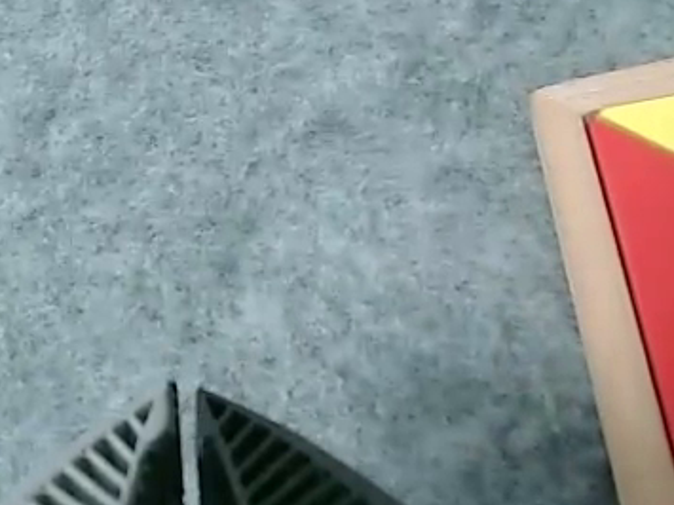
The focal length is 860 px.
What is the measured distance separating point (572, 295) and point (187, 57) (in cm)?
12.2

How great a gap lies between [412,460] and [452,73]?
93 mm

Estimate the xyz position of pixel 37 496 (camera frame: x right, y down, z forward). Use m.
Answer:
(-0.035, 0.029, 0.098)

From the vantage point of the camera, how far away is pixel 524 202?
191mm

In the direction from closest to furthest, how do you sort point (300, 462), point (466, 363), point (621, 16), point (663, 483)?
1. point (300, 462)
2. point (663, 483)
3. point (466, 363)
4. point (621, 16)

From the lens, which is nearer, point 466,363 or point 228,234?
point 466,363

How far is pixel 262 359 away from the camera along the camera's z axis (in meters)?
0.19

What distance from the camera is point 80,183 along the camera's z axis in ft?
0.74

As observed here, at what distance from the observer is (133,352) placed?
0.20m

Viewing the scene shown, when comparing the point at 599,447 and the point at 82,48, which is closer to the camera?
the point at 599,447

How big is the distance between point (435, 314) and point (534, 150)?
44 millimetres

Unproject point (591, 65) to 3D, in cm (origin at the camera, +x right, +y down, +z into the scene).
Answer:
(5.7, -4.2, 20.1)

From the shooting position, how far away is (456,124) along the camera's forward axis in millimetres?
203

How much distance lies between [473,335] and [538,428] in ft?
0.07

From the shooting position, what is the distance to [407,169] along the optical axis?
202 millimetres

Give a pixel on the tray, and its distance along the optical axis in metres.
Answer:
[621,384], 0.165 metres

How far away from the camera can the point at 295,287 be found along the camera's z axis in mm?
196

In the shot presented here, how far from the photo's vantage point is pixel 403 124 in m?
0.21
